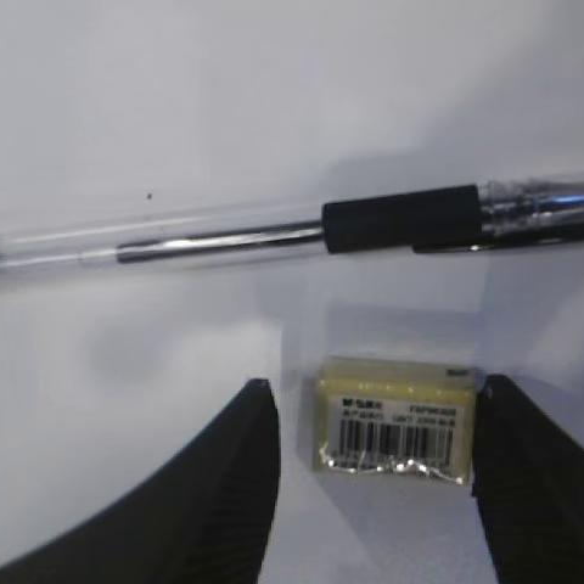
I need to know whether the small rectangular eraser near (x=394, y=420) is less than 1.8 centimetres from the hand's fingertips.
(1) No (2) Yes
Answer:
(2) Yes
